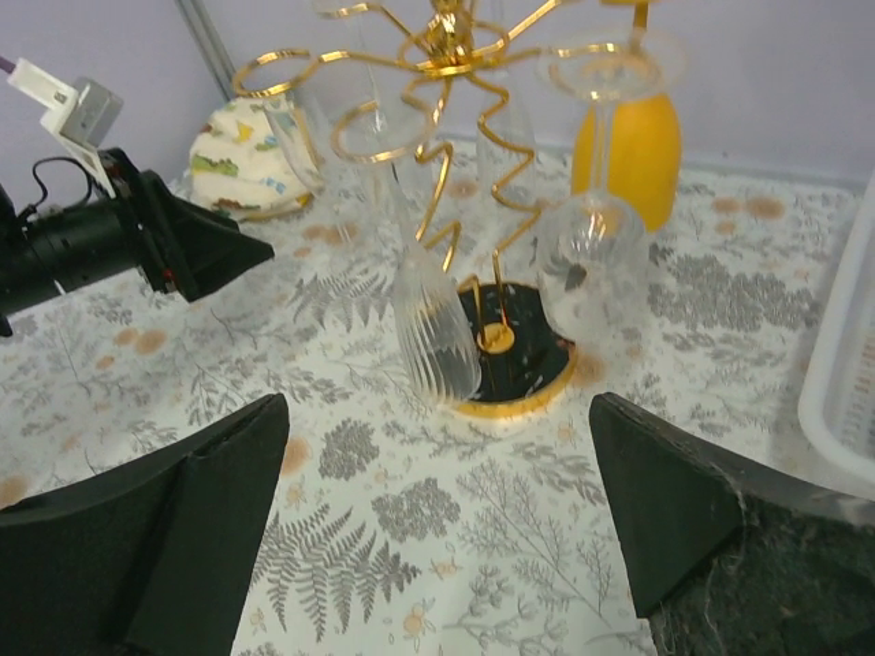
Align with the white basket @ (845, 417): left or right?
Easy: right.
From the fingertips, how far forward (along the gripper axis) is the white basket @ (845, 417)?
Approximately 141 mm.
